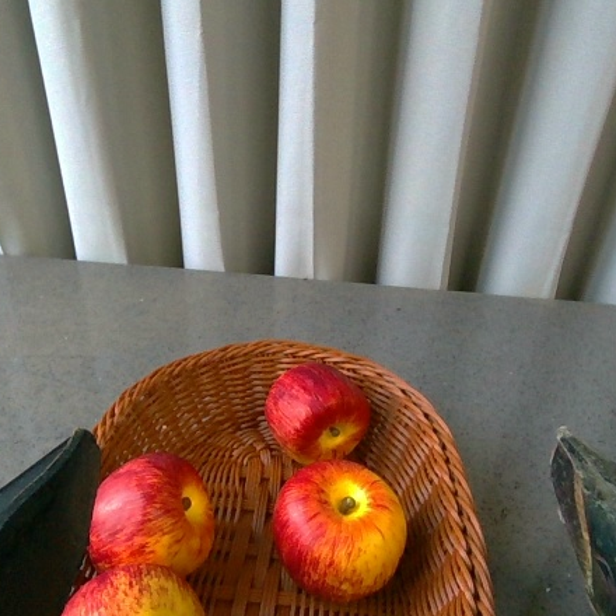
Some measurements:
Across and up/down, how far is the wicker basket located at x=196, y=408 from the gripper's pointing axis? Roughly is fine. left 6cm / down 20cm
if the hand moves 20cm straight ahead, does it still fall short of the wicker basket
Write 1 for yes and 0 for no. 1
